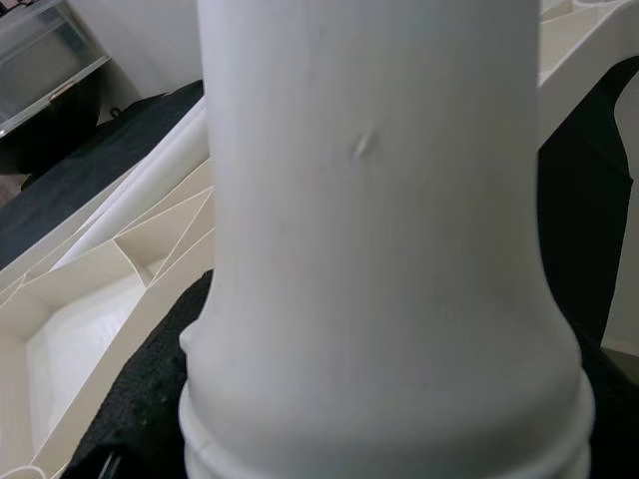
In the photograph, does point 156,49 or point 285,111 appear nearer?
point 285,111

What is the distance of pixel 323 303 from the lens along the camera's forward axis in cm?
6.0

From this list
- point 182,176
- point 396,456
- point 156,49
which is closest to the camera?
point 396,456

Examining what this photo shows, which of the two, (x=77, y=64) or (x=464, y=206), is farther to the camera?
(x=77, y=64)

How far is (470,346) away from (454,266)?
12 mm

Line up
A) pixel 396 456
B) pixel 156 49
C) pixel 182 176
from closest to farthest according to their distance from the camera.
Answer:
1. pixel 396 456
2. pixel 182 176
3. pixel 156 49

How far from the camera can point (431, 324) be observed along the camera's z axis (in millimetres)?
60

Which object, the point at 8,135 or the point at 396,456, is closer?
the point at 396,456

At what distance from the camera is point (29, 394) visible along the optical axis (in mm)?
272

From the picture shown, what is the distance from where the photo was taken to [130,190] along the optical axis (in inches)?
14.93

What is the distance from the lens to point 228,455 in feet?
0.197

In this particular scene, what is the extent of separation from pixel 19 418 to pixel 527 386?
302 millimetres

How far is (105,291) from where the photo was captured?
32.9 cm

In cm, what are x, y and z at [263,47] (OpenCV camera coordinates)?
(-0.9, -2.9, 5.9)

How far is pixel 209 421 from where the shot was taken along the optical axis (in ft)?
0.208

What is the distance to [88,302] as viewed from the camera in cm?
33.0

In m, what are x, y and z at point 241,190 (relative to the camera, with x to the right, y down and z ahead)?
(-0.012, -0.008, 0.062)

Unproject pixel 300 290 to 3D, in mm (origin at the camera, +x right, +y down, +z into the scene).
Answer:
(-3, 8, 61)

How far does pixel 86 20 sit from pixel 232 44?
0.980 m

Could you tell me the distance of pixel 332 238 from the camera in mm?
60

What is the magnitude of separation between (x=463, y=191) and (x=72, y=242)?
0.411 metres

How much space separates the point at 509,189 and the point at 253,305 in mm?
45

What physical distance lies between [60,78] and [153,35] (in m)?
0.238
